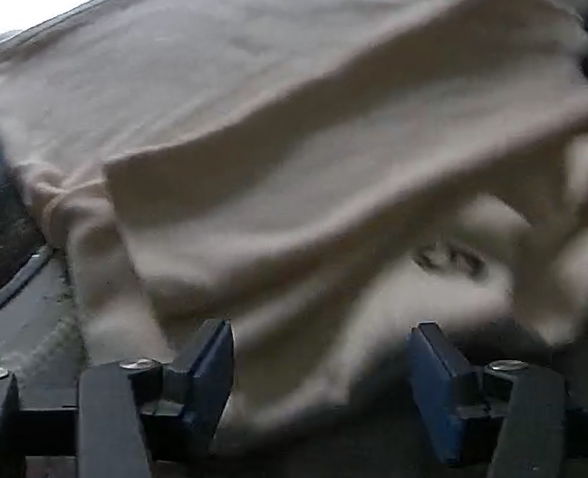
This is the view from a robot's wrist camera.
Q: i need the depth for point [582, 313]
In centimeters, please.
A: 18.6 centimeters.
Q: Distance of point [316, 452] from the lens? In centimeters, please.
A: 18.0 centimeters.
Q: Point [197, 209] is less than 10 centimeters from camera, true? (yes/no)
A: No.
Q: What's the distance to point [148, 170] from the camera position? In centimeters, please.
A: 23.7 centimeters.
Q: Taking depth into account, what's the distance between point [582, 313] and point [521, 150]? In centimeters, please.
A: 6.6 centimeters.
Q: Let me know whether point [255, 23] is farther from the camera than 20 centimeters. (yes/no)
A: Yes.
